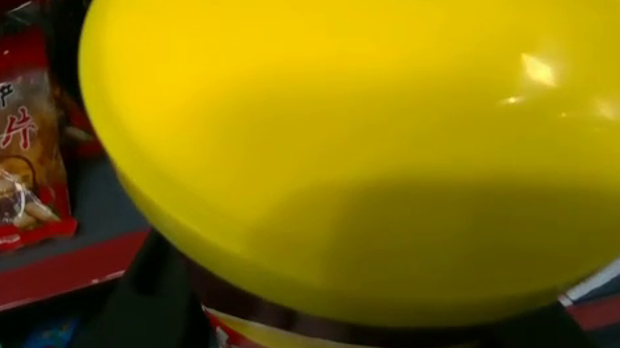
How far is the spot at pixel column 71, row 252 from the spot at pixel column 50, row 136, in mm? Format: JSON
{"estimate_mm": 149}

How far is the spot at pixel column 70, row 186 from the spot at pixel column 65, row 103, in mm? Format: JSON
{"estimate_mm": 120}

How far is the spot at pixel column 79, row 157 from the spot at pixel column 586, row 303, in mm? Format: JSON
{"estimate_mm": 755}

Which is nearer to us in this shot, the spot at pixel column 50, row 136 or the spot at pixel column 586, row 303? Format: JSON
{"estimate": "spot at pixel column 50, row 136"}

